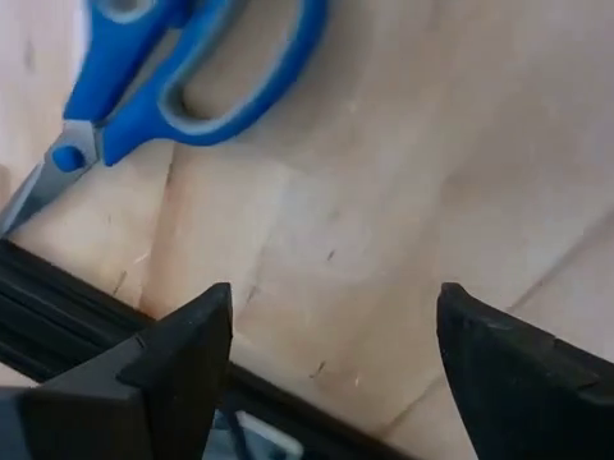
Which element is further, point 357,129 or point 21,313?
point 21,313

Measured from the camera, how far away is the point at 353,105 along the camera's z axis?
0.410 feet

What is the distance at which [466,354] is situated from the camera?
0.089 m

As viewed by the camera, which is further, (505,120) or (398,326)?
(398,326)

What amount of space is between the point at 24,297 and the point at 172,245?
0.298ft

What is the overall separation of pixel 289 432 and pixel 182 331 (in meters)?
0.140

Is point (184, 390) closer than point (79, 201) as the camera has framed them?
Yes

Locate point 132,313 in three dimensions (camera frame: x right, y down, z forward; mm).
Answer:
(-88, 42, 207)

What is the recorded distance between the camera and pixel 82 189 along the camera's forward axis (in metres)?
0.175

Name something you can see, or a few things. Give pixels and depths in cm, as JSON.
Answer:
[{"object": "black frame rail", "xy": [1, 294], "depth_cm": 20.6}]

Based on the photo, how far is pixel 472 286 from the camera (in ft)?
0.481

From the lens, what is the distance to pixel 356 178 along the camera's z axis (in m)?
0.137

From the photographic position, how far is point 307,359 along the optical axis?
192 mm

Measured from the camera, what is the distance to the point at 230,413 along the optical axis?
193 millimetres

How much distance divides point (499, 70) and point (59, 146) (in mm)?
155

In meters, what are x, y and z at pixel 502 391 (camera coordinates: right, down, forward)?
(0.036, 0.030, 0.076)

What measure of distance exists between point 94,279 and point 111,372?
16.7 cm

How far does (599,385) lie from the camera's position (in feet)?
0.196
